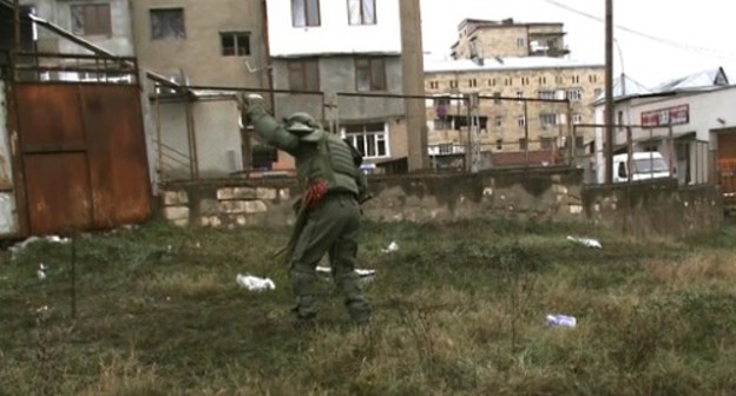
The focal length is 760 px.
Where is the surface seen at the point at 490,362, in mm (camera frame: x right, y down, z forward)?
(795, 1071, 4977)

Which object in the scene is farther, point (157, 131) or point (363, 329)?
point (157, 131)

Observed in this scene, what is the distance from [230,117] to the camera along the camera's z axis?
15734 millimetres

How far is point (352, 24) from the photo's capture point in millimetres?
33219

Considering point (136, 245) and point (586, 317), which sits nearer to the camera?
point (586, 317)

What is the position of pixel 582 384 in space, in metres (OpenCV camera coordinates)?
(1.28, 1.12, 4.58)

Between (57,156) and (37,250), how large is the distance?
5.67 feet

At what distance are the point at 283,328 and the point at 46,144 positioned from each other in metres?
6.75

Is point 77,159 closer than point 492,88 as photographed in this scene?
Yes

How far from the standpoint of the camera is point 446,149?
82.3 ft

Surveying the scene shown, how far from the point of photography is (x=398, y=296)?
25.5ft

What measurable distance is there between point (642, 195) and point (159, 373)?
14.7 meters

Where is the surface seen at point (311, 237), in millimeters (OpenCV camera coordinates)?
(-449, 316, 6121)

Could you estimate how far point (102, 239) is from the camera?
11.1 metres

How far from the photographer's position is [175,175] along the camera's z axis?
1380 centimetres

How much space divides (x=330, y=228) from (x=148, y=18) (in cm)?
3011

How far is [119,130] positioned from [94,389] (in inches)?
328

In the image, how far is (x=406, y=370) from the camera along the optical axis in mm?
4781

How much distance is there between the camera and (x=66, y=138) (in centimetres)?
1149

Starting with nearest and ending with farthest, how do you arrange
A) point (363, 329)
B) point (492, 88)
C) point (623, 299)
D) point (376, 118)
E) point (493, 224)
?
point (363, 329)
point (623, 299)
point (493, 224)
point (376, 118)
point (492, 88)

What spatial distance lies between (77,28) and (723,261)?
29.9 metres

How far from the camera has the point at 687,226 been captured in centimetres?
1958

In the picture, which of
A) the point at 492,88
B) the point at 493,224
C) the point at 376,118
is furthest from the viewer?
the point at 492,88
